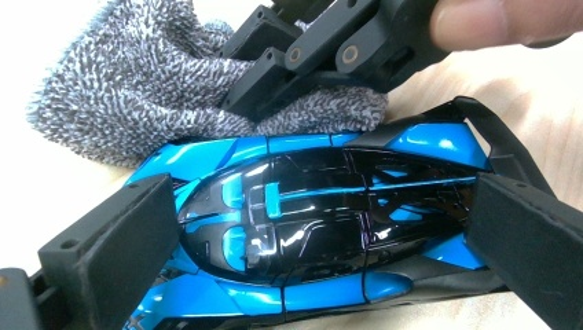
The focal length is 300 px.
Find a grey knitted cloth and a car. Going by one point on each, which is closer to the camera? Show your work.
Grey knitted cloth: pixel (138, 83), depth ≈ 10.7 cm
Car: pixel (322, 216), depth ≈ 8.7 cm
Compare the depths: 8.7 < 10.7
Closer: car
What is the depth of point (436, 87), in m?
0.161
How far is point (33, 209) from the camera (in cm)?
12.2
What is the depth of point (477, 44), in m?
0.069
